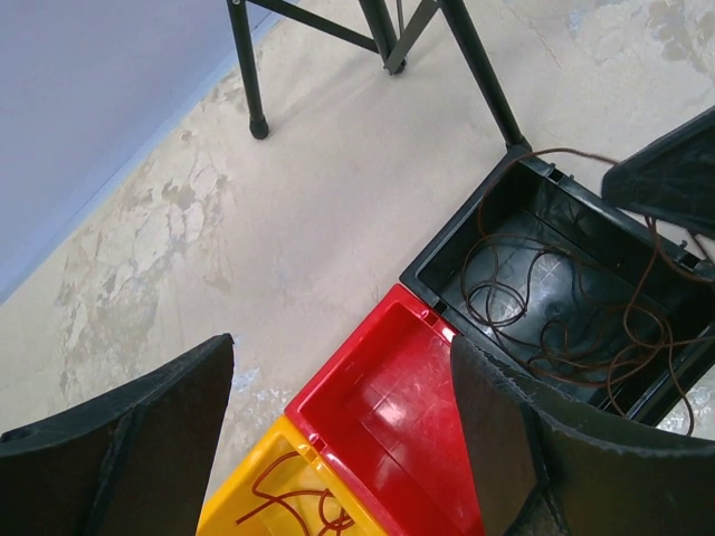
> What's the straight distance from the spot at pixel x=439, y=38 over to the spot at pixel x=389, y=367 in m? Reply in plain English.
The distance from the spot at pixel x=439, y=38 to the spot at pixel x=389, y=367 is 0.309 m.
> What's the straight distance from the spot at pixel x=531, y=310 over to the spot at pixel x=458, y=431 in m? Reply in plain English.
The distance from the spot at pixel x=531, y=310 to the spot at pixel x=458, y=431 is 0.108 m.
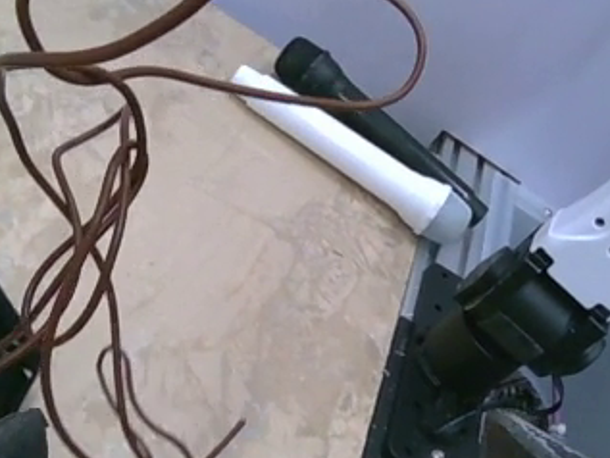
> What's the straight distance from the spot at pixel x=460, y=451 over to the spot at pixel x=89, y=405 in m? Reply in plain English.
The distance from the spot at pixel x=460, y=451 to the spot at pixel x=89, y=405 is 0.260 m.
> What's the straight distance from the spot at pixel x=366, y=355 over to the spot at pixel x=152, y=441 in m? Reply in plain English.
The distance from the spot at pixel x=366, y=355 to the spot at pixel x=152, y=441 is 0.184 m.
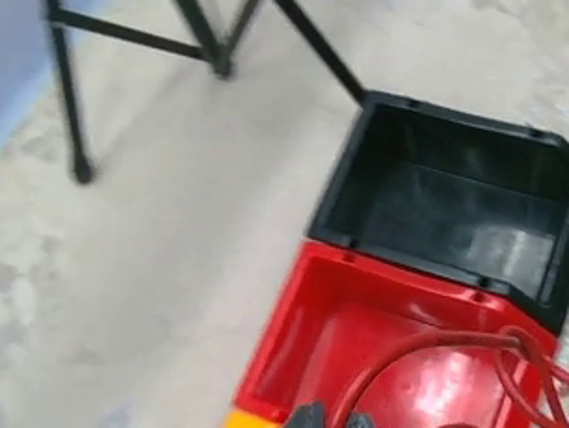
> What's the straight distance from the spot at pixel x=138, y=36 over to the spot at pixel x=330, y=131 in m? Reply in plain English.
The distance from the spot at pixel x=138, y=36 to the spot at pixel x=330, y=131 is 0.164 m.
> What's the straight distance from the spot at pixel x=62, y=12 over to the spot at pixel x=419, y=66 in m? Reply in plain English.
The distance from the spot at pixel x=62, y=12 to the spot at pixel x=419, y=66 is 0.278 m.
